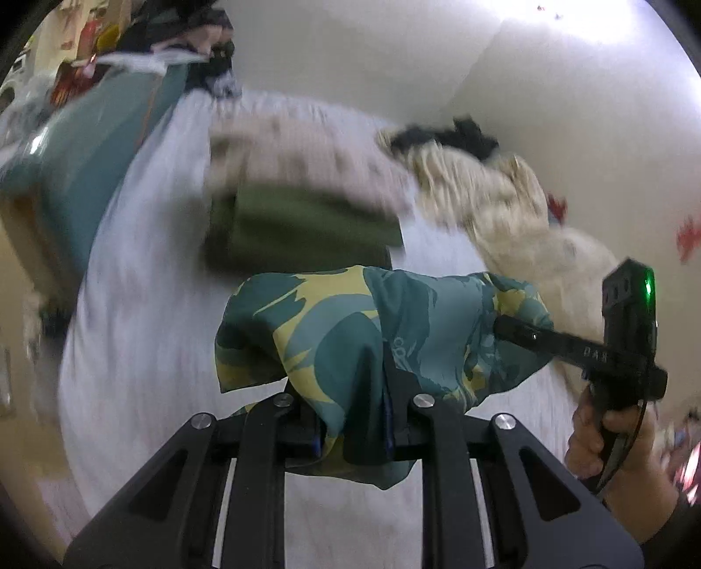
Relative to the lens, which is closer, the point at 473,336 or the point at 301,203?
the point at 473,336

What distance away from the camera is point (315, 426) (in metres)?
0.07

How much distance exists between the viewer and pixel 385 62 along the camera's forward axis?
1.10m

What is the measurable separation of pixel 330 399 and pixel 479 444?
0.169 ft

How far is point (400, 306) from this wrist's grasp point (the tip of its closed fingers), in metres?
0.04

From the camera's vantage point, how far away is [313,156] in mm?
333

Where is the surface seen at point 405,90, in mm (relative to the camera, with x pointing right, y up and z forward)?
(317, 1121, 1272)

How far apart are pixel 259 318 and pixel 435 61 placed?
1737mm

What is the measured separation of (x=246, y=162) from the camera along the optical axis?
1.008 ft

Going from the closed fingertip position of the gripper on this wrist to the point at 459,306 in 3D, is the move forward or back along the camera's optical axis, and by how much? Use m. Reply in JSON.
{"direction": "forward", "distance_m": 0.032}

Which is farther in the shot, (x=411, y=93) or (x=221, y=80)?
(x=411, y=93)

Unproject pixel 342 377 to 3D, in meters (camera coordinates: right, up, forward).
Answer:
(-0.003, -0.034, 0.092)

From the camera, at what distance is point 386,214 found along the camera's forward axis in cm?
38.9

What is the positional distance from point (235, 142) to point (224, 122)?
6.3 cm

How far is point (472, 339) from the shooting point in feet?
0.54

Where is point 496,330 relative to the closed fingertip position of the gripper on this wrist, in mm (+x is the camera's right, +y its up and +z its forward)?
(101, 0, 35)

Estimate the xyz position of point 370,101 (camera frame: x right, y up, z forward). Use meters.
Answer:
(0.109, 1.029, 1.293)

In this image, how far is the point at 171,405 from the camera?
0.24m

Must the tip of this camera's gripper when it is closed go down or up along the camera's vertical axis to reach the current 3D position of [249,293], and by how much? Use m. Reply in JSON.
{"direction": "up", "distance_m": 0.030}

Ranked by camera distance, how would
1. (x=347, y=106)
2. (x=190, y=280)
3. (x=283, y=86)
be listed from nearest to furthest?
1. (x=190, y=280)
2. (x=283, y=86)
3. (x=347, y=106)

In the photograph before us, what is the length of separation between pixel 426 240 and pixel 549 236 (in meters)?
0.39

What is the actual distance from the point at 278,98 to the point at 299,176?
1030 mm

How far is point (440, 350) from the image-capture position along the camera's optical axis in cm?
15.1

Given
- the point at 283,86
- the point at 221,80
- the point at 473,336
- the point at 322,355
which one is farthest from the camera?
the point at 283,86

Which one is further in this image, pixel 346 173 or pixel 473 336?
pixel 346 173

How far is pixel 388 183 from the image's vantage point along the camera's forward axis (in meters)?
0.40

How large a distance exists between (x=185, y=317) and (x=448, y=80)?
1789 millimetres
